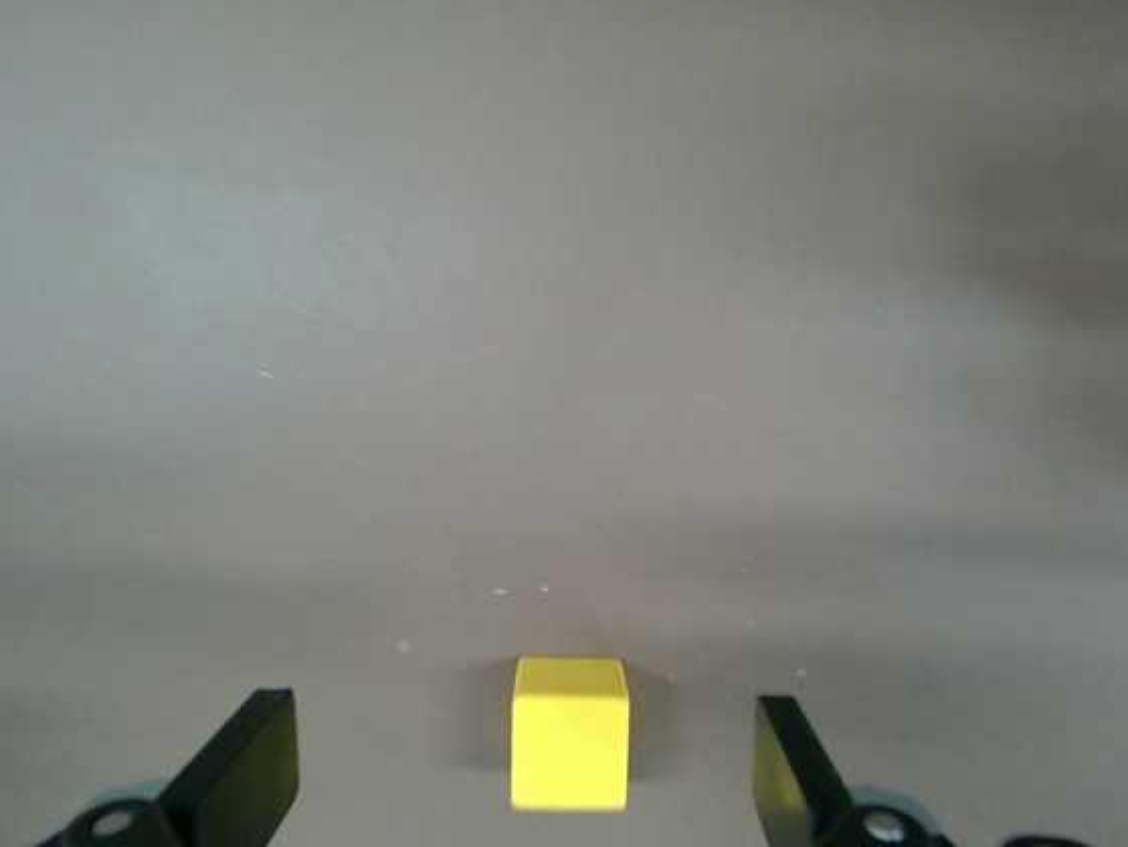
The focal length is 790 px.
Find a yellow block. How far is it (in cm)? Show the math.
Pixel: (569, 700)
Endpoints: (571, 657), (571, 809)
Size in pixels = 809 − 657 = 152 px
True size ≈ 6.5 cm
Depth = focal length × true size ÷ size in pixels = 790 × 6.5 ÷ 152 = 33.8 cm
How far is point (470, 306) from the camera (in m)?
0.36
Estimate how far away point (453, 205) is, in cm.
36.1
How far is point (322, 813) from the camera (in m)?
0.38
